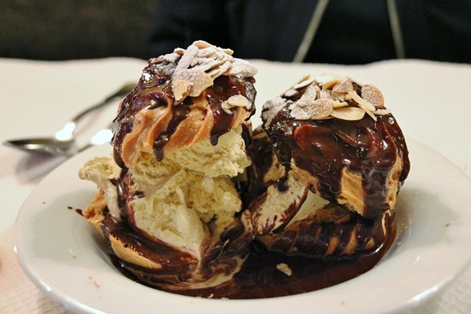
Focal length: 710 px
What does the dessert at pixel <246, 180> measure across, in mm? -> Around 138 millimetres
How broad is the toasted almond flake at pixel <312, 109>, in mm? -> Around 10 millimetres
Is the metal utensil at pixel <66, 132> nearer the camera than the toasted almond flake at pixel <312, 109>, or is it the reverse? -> The toasted almond flake
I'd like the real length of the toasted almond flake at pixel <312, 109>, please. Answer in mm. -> Around 17 millimetres
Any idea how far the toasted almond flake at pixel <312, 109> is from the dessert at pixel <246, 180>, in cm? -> Around 5.2 centimetres
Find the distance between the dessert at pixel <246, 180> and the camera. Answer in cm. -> Around 32.7 centimetres
